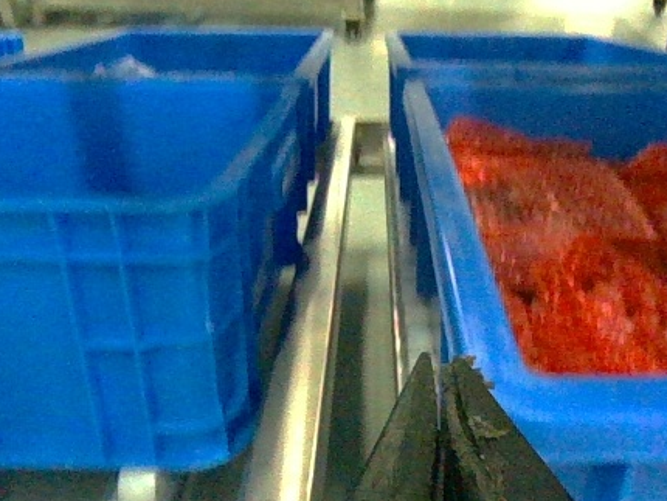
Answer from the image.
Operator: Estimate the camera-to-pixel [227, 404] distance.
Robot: 13.7 inches
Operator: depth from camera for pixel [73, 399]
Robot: 13.2 inches
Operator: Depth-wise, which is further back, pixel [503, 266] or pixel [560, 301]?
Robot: pixel [503, 266]
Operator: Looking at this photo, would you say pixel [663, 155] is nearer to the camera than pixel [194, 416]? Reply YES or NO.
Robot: NO
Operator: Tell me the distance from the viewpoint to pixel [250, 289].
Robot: 14.3 inches
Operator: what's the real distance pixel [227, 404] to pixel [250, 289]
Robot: 2.6 inches
